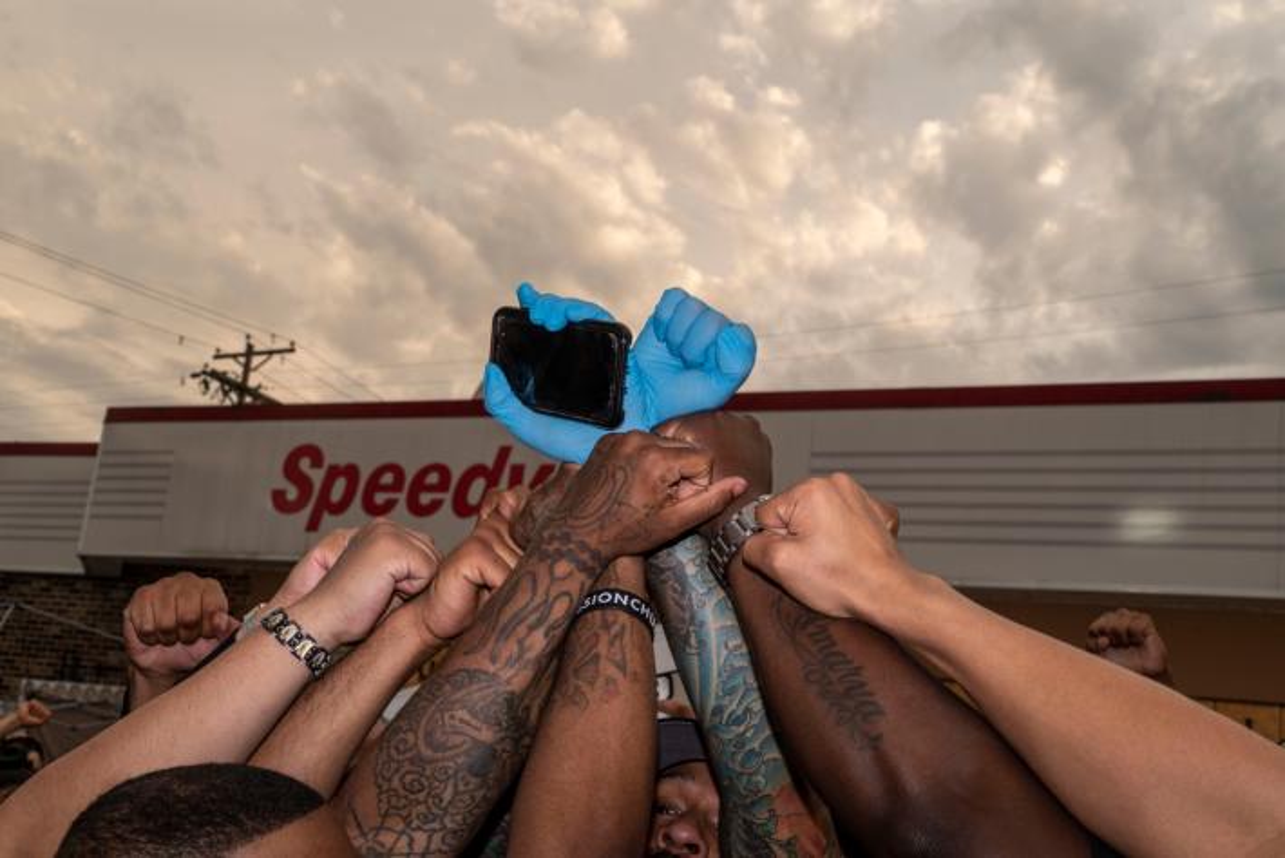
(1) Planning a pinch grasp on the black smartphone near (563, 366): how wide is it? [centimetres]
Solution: Approx. 7cm
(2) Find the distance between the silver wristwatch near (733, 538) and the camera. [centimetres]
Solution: Approx. 110cm
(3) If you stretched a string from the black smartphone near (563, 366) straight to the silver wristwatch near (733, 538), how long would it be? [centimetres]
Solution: Approx. 20cm
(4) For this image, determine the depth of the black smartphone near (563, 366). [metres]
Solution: Approx. 1.22m
